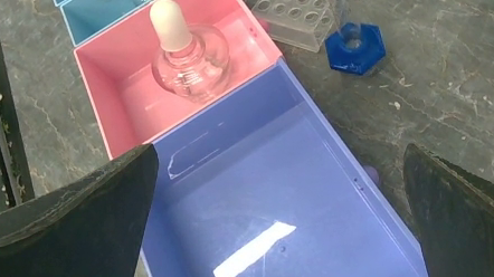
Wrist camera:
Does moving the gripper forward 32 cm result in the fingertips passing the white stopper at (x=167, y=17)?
yep
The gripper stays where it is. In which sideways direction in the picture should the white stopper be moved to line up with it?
right
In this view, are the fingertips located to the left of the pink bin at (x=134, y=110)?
nope
